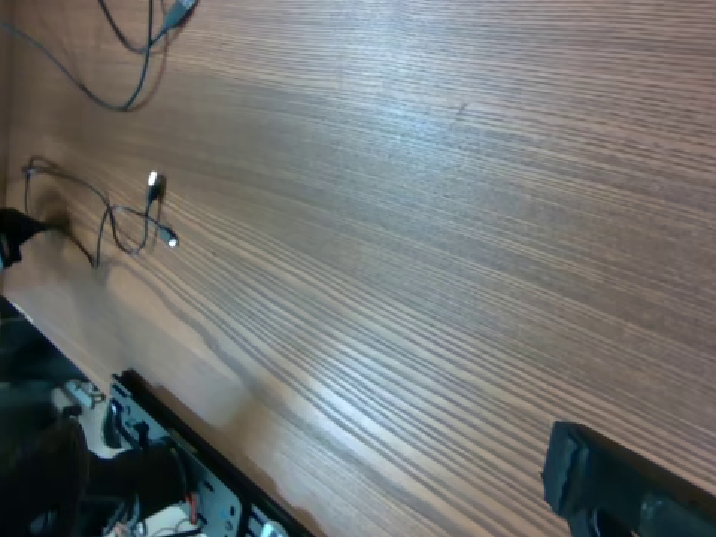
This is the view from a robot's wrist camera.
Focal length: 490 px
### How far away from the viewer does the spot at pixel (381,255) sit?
It's 351 mm away.

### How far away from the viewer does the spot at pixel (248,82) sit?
It's 411 mm away.

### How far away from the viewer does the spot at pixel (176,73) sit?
It's 465 mm away.

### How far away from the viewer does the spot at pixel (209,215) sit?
It's 454 mm away.

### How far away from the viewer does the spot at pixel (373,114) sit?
It's 344 mm away.

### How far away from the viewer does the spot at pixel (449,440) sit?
It's 333 mm away.

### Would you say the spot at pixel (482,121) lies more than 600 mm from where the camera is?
no

